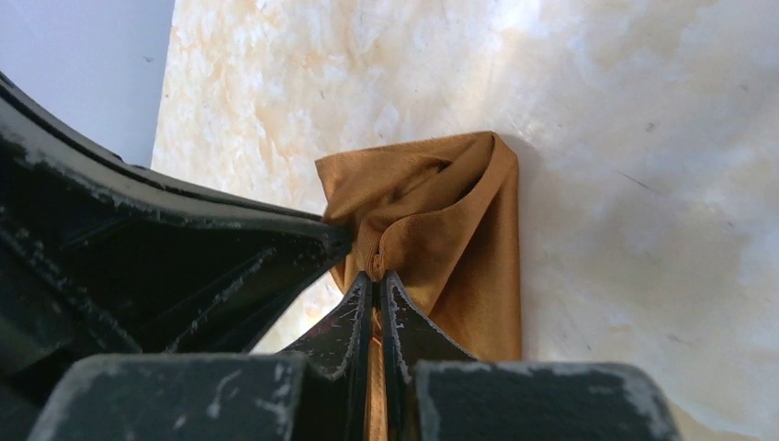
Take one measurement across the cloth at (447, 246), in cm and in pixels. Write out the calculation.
Physical size ≈ 6.2 cm
Endpoints: (353, 248), (519, 245)
Size in pixels = √((519 − 353)² + (248 − 245)²) = 166 px
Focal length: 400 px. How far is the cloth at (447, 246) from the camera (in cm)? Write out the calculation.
Depth = focal length × physical size / size in pixels = 400 × 6.2 / 166 = 14.9 cm
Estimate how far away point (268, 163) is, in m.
0.266
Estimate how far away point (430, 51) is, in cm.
16.9
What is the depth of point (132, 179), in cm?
10.6
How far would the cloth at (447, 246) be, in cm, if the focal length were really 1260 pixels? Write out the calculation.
Depth = focal length × physical size / size in pixels = 1260 × 6.2 / 166 = 47.1 cm
